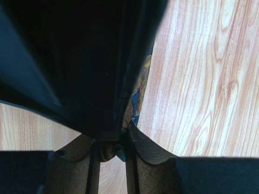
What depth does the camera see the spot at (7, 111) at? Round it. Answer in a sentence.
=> From the look of it, the spot at (7, 111) is 14 centimeters from the camera.
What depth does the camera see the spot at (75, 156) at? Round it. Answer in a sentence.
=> From the look of it, the spot at (75, 156) is 7 centimeters from the camera.
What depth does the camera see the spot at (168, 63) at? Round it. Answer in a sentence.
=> From the look of it, the spot at (168, 63) is 15 centimeters from the camera.
